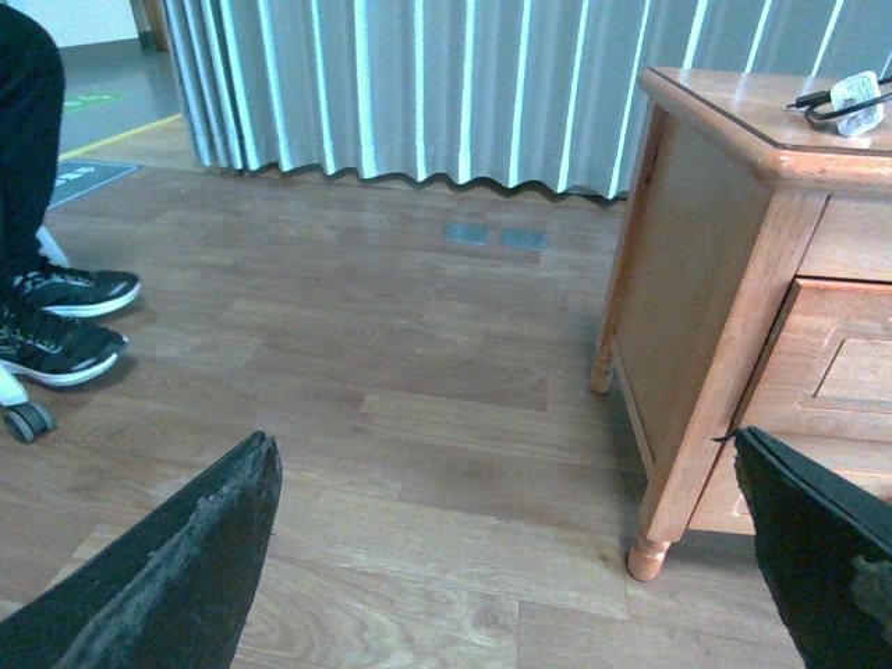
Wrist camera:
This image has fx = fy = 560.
Hey, is the drawer at x=850, y=247 within 90 centimeters of your fingertips right now?
Answer:
Yes
How far are the pincers' tips from the wooden nightstand? Tell me briefly.
Answer:
Approximately 40.6 centimeters.
